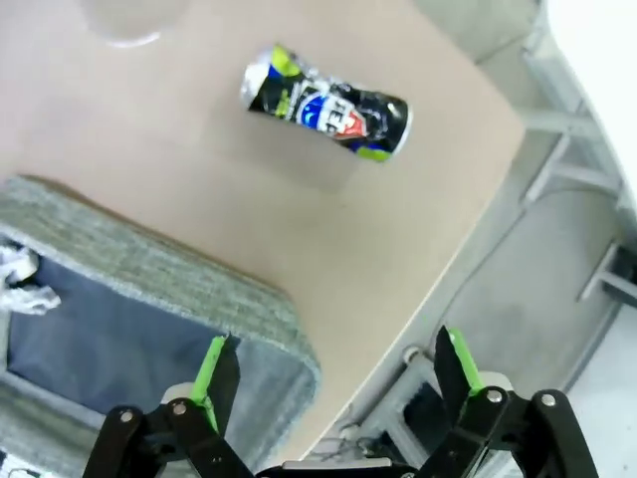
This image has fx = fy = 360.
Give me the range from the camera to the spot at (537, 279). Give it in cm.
173.0 centimetres.
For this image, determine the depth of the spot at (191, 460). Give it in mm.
76 millimetres.
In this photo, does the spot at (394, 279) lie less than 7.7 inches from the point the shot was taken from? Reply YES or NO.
NO.
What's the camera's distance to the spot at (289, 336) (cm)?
23.5 centimetres.
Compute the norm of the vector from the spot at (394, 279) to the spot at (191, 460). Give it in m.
0.276 metres.
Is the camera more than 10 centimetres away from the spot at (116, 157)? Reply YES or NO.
YES.
